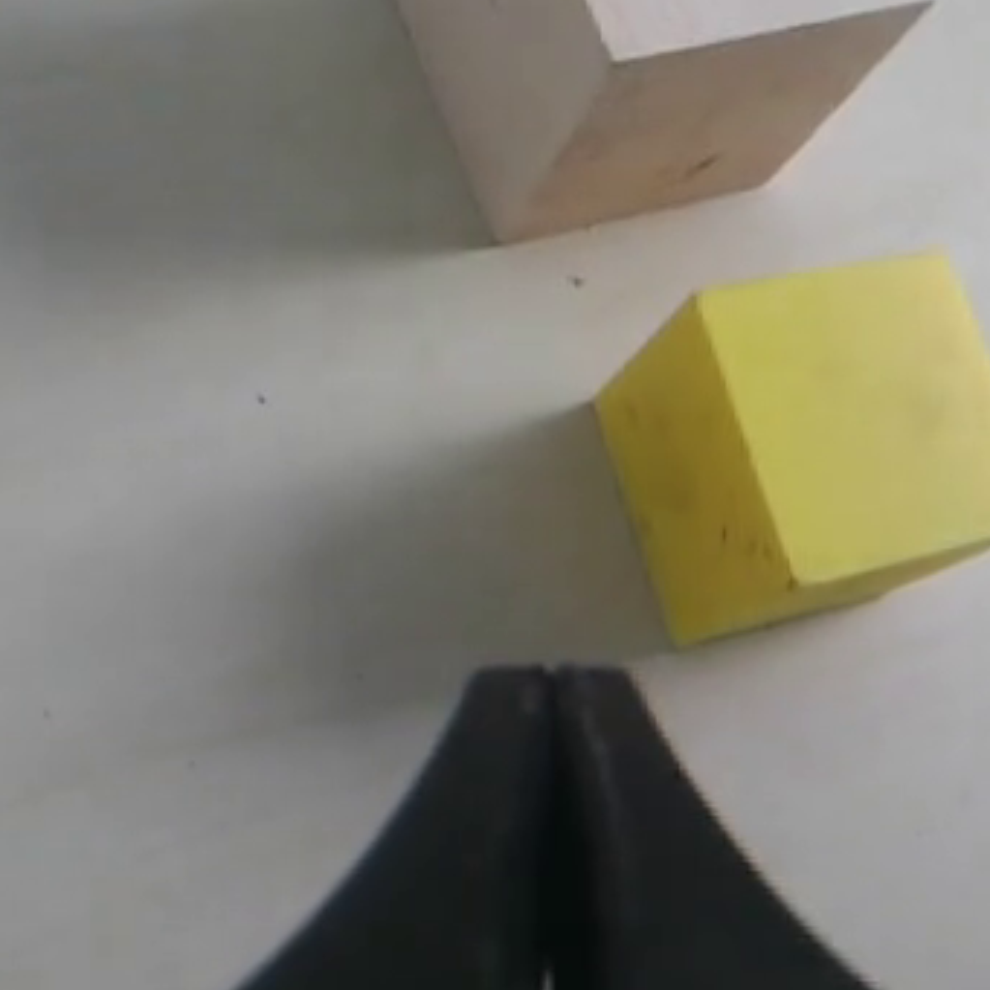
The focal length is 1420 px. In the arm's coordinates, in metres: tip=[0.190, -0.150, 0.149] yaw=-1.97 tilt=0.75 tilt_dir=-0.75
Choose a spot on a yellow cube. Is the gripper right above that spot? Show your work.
Yellow cube: pixel (817, 442)
Going straight down, the gripper lands at: (278, 844)
Offset right in the picture ≈ 0.087 m
Offset up in the picture ≈ 0.071 m
Picture right, in the arm's axes = (cos(yaw), sin(yaw)) = (cos(-1.97), sin(-1.97)) = (-0.389, -0.921)
Picture up, in the arm's axes = (-sin(yaw), cos(yaw)) = (0.921, -0.389)
Move = offset right × picture right + offset up × picture up = 0.087 × (-0.389, -0.921) + 0.071 × (0.921, -0.389) = (0.032, -0.108) m
Target = tip + move = (0.190, -0.150) + (0.032, -0.108) = (0.222, -0.258) m
Distance to move = √(0.032² + (-0.108)²) = 0.113 m
Lined up (within 0.02 m)? 0.113 ≥ 0.02, so no
